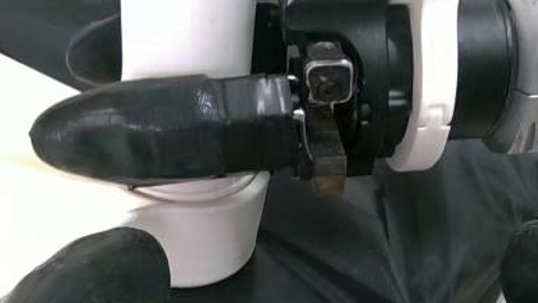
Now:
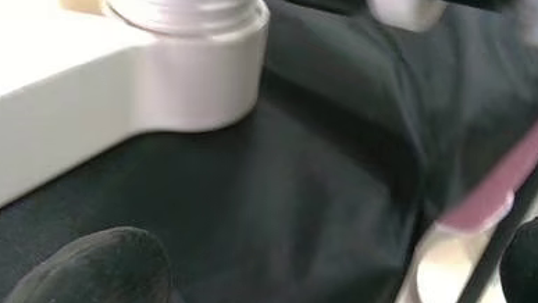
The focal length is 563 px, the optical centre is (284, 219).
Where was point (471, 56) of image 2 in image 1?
[457, 190]
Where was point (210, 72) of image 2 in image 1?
[212, 234]
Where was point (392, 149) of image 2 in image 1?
out of view
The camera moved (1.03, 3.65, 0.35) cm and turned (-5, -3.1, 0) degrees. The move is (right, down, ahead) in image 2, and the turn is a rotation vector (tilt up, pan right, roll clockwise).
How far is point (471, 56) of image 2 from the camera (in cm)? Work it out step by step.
Match in image 1: (457, 190)
Lens distortion: small
Without the rotation = (457, 190) rotated by (5, 3.1, 0) degrees = (493, 139)
Shift in y = 139 - 56 = 83 px
Pixels from centre = 139 - 219 = -80 px
Depth = (focal length · move down - pixels from centre · move ahead) / shift = (563 · 3.65 - (-80) · 0.35) / 83 = (2054.95 - (-28)) / 83 = 2082.95 / 83 = 25.1 cm
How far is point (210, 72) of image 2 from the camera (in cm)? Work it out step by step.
Match in image 1: (212, 234)
Lens distortion: small
Without the rotation = (212, 234) rotated by (5, 3.1, 0) degrees = (243, 185)
Shift in y = 185 - 72 = 113 px
Pixels from centre = 185 - 219 = -34 px
Depth = (focal length · move down - pixels from centre · move ahead) / shift = (563 · 3.65 - (-34) · 0.35) / 113 = (2054.95 - (-11.9)) / 113 = 2066.85 / 113 = 18.3 cm
